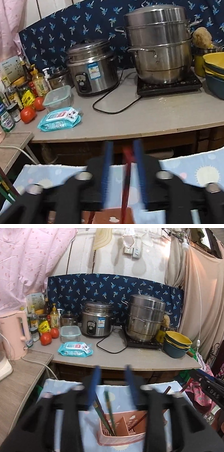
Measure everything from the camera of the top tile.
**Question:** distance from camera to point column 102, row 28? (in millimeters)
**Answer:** 880 mm

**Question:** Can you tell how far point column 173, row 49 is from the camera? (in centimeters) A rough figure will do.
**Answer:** 55 cm

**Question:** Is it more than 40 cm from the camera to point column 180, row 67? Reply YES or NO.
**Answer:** YES

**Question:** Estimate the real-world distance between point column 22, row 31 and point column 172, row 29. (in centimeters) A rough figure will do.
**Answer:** 105 cm

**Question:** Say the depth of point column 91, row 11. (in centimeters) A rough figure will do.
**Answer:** 82 cm

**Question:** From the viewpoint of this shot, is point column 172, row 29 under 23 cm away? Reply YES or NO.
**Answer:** NO

